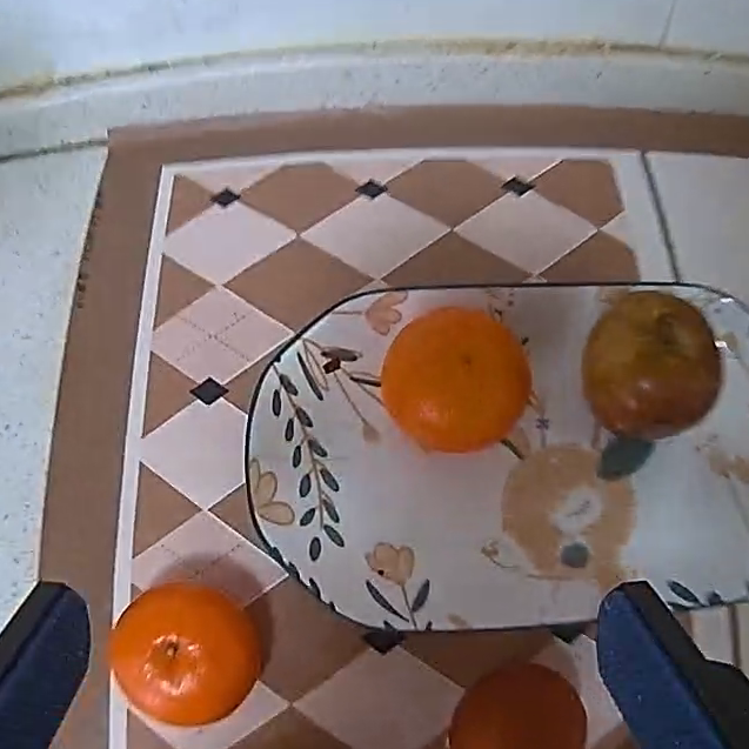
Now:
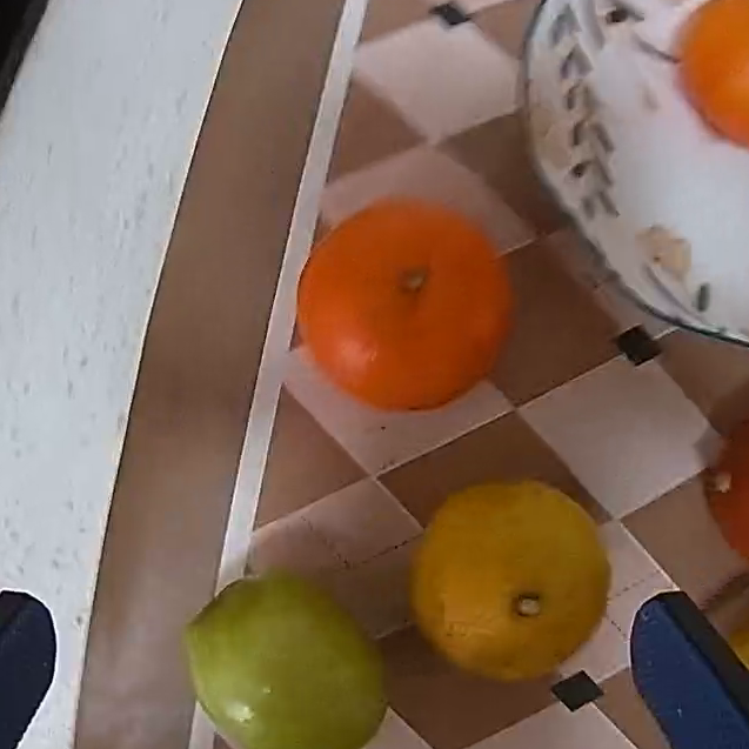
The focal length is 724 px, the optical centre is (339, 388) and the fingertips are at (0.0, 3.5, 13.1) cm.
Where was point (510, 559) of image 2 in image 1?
out of view
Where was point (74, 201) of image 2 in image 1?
out of view
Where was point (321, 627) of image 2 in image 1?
out of view
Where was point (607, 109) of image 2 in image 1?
[330, 453]
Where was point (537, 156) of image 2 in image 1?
[260, 525]
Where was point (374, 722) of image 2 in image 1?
out of view
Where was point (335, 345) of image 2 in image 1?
[136, 692]
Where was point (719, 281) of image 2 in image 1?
[439, 576]
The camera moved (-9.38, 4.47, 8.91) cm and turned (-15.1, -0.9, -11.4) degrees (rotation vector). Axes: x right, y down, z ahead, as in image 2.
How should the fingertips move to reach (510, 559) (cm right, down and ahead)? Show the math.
Same point in image 1: out of view, so can't triangulate
Depth ≈ 17.9 cm
Right of the camera ≈ 4.4 cm
Down from the camera ≈ 4.4 cm
From the fingertips = (right, down, depth) - fingertips = (4.4, 4.4, 17.9) - (0.0, 3.5, 13.1) = (4.4, 0.9, 4.8) cm
Between the fingers? no
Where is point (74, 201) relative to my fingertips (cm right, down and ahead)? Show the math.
Same point in image 1: out of view, so can't triangulate
Depth ≈ 25.1 cm
Right of the camera ≈ -9.9 cm
Down from the camera ≈ -7.0 cm
From the fingertips = (right, down, depth) - fingertips = (-9.9, -7.0, 25.1) - (0.0, 3.5, 13.1) = (-9.9, -10.5, 12.0) cm
Between the fingers? no
